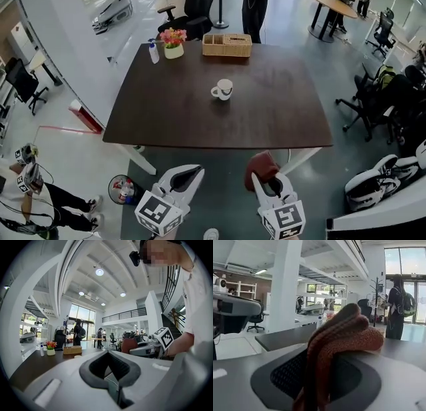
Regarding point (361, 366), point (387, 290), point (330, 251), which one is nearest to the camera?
point (361, 366)

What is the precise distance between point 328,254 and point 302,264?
7.871 feet

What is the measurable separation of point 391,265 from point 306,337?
651.0 centimetres

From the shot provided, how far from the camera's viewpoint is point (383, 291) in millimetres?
4795

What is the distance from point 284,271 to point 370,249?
6.36 meters

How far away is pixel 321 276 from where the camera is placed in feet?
6.36

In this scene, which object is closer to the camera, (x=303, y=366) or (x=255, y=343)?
(x=303, y=366)

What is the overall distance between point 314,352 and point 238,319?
0.605ft

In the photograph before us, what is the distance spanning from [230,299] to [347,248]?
121.19 inches

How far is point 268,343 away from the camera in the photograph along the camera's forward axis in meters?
0.70

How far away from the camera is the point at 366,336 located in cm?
9.1

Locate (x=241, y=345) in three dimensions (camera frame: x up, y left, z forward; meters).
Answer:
(-0.697, 2.194, 2.489)

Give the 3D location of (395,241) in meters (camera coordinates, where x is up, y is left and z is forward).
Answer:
(4.492, -4.553, 3.471)

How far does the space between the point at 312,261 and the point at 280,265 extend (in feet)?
10.48

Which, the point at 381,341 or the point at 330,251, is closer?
the point at 381,341

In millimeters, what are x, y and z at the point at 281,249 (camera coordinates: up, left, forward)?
(879, 477, 907)

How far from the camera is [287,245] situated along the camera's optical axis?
844 mm

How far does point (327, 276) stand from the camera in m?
1.85

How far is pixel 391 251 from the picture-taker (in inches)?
156.77

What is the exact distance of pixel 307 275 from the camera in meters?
1.95

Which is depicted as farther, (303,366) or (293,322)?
(293,322)

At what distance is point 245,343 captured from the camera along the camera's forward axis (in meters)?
2.67

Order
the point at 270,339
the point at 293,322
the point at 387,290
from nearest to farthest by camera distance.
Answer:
1. the point at 270,339
2. the point at 293,322
3. the point at 387,290
